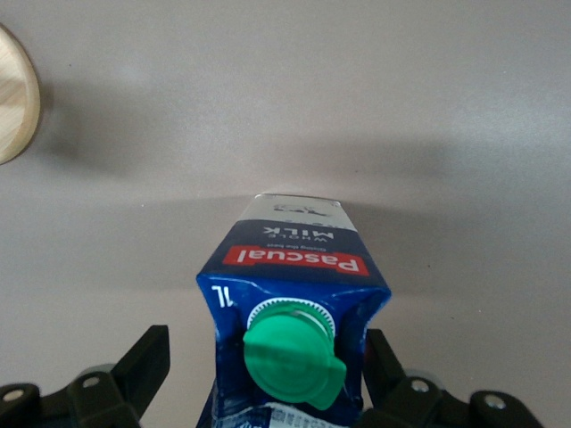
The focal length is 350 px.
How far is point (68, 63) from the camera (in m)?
0.288
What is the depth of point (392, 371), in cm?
11.6
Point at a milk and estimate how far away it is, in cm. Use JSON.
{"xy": [291, 284], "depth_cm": 12.2}
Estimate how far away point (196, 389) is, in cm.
34.9
